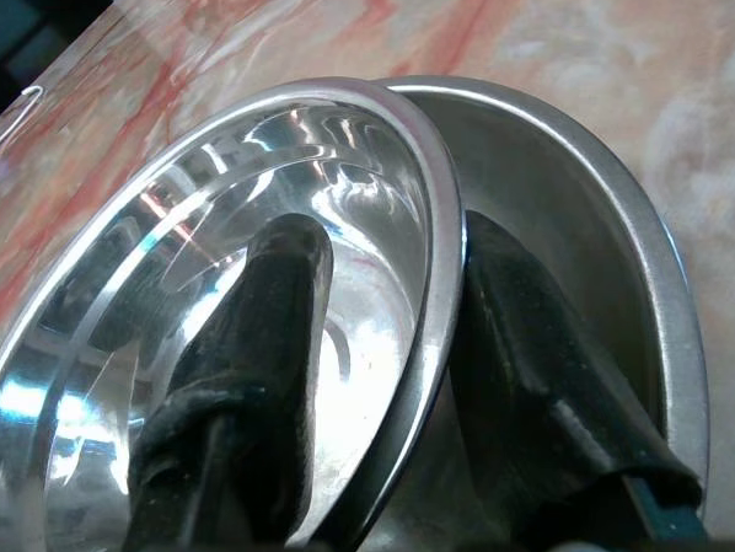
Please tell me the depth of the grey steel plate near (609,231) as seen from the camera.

I'd estimate 9.9 centimetres.

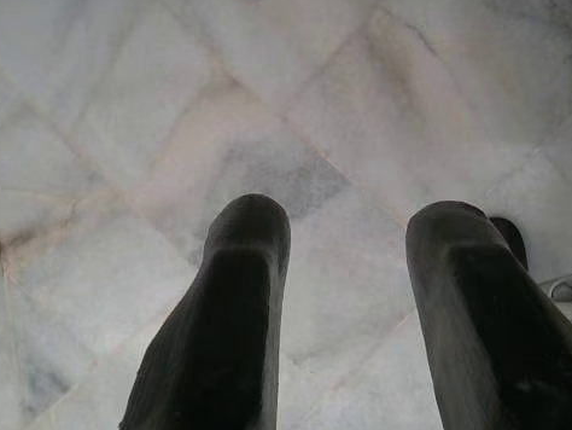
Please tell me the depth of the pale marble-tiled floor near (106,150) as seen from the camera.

I'd estimate 73.8 centimetres.

